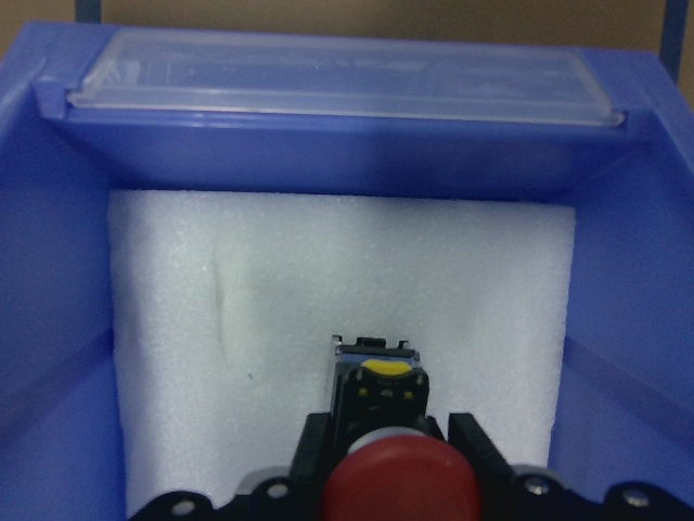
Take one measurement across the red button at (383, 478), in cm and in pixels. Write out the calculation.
Real size ≈ 3.4 cm
Edge pixels: (329, 478), (474, 478)
Size in pixels = 474 − 329 = 145 px
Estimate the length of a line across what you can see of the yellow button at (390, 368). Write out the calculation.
Real size ≈ 1.5 cm
Edge pixels: (362, 366), (410, 370)
Size in pixels = √((410 − 362)² + (370 − 366)²) = 48 px
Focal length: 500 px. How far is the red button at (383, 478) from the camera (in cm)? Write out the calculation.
Depth = focal length × real size ÷ size in pixels = 500 × 3.4 ÷ 145 = 11.7 cm
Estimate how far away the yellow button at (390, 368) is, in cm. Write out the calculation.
Depth = focal length × real size ÷ size in pixels = 500 × 1.5 ÷ 48 = 15.6 cm
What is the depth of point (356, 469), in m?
0.11
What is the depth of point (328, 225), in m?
0.18
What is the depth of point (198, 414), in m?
0.19
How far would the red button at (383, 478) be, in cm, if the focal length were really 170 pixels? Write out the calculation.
Depth = focal length × real size ÷ size in pixels = 170 × 3.4 ÷ 145 = 4.0 cm
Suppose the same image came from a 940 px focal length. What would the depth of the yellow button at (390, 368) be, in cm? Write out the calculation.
Depth = focal length × real size ÷ size in pixels = 940 × 1.5 ÷ 48 = 29.4 cm
